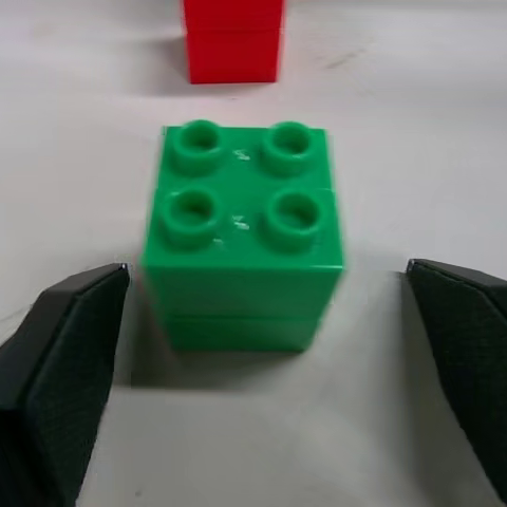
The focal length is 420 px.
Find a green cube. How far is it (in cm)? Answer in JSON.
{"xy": [242, 232], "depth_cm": 6.7}
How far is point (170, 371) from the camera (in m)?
0.09
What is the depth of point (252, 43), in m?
0.12
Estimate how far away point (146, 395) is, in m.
0.08
